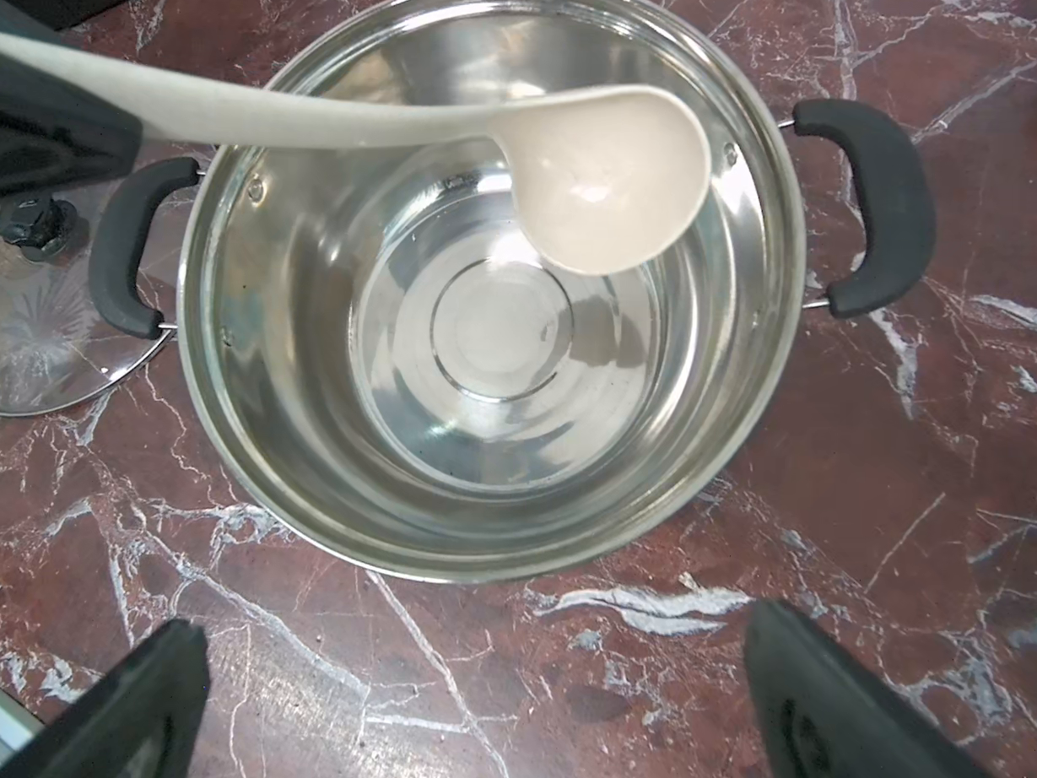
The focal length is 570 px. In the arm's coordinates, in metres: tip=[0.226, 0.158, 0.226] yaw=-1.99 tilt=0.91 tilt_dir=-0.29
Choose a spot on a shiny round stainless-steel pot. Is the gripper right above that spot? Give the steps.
Shiny round stainless-steel pot: pixel (291, 440)
Going straight down, the gripper lands at: (543, 606)
Error right in the picture ~ -0.104 m
Error up in the picture ~ 0.062 m
Picture right, in the arm's axes = (cos(yaw), sin(yaw)) = (cos(-1.99), sin(-1.99)) = (-0.407, -0.913)
Picture up, in the arm's axes = (-sin(yaw), cos(yaw)) = (0.913, -0.407)
Move = error right * picture right + error up * picture up = -0.104 * (-0.407, -0.913) + 0.062 * (0.913, -0.407) = (0.099, 0.070) m
Target = tip + move = (0.226, 0.158) + (0.099, 0.070) = (0.325, 0.228) m
Length of the move = sqrt(0.099**2 + 0.070**2) = 0.121 m
Lined up (within 0.02 m)? 0.121 >= 0.02, so no
